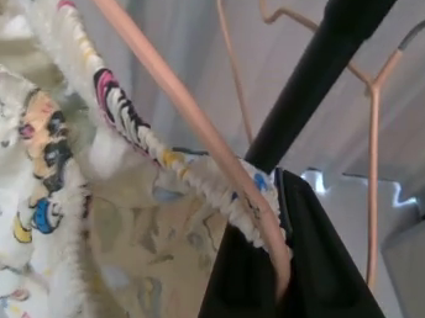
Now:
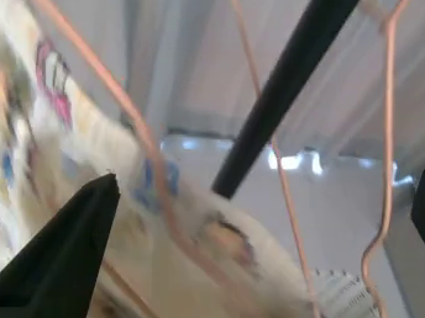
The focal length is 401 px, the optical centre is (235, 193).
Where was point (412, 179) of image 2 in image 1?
[416, 200]
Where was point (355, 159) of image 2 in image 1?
[358, 179]
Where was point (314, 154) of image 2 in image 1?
[318, 174]
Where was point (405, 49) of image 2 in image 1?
[408, 74]
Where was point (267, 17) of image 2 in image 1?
[271, 42]
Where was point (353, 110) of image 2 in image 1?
[357, 132]
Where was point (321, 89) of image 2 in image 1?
[325, 111]
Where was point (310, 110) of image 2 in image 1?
[313, 132]
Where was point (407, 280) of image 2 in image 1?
[410, 304]
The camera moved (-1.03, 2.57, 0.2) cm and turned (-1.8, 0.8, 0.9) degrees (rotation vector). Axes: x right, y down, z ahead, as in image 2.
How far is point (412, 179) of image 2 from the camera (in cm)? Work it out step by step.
In image 1: (416, 200)
Lens distortion: small
Corrected for the turn = (416, 200) rotated by (1.8, -0.8, -0.9) degrees = (409, 185)
Parallax in y = 185 - 179 = 6 px, too small to triangulate
Depth ≈ 168.1 cm
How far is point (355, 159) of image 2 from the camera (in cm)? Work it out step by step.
In image 1: (358, 179)
Lens distortion: small
Corrected for the turn = (358, 179) rotated by (1.8, -0.8, -0.9) degrees = (352, 165)
Parallax in y = 165 - 159 = 6 px, too small to triangulate
Depth ≈ 165.4 cm
